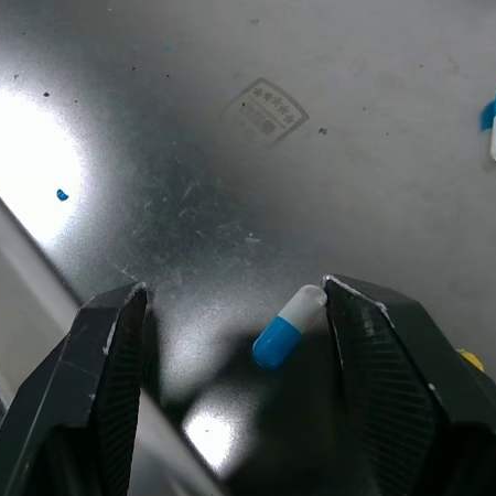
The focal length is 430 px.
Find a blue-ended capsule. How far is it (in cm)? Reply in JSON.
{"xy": [272, 347], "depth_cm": 9.7}
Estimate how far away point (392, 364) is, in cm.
7.0
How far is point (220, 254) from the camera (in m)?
0.109
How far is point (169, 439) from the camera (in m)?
0.096
